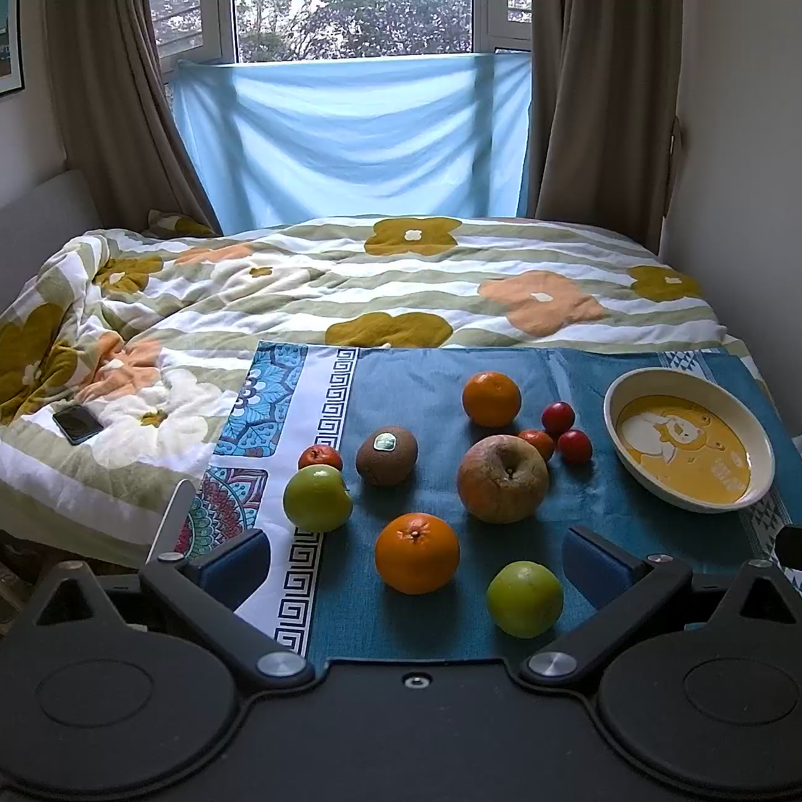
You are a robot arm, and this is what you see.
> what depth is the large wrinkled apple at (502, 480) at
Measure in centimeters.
34 centimeters
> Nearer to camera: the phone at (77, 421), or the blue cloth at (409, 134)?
the phone
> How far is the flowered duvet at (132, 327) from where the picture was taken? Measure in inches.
38 inches
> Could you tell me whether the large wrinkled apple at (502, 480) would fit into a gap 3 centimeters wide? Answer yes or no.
no
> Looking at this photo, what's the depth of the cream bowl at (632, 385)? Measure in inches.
18 inches
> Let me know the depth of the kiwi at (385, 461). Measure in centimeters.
38 centimeters
